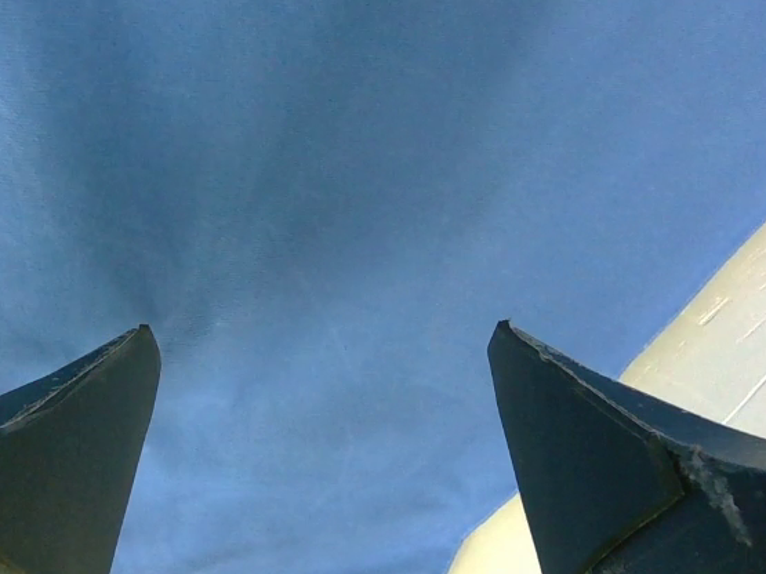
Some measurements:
How far forward along the tool axis does the cloth located at (312,152) sit relative to the gripper's fingertips, in inches? Reply in plain English.
Answer:
1.3 inches forward.
What left-right shift would put the TCP in line with the cloth located at (312,152), in inches? Reply in plain English.
Answer:
For the cloth located at (312,152): 0.1 inches left.
